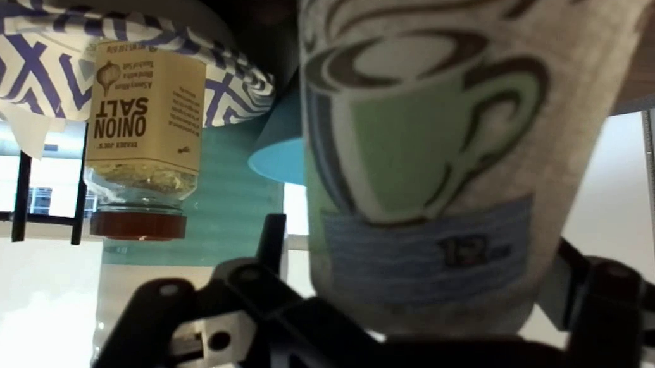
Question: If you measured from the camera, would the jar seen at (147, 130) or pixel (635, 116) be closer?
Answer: The nearer one is the jar seen at (147, 130).

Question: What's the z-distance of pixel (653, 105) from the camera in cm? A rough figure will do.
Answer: Roughly 107 cm from the viewpoint.

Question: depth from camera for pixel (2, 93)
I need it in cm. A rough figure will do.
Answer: Looks like 23 cm.

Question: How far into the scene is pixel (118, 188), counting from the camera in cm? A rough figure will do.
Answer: 22 cm.

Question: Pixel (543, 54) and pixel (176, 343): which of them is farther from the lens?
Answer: Pixel (176, 343) sits farther back.

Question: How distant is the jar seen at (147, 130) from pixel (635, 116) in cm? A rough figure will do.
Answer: Looks like 135 cm.

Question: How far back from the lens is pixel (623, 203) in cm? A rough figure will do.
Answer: Estimated at 121 cm.

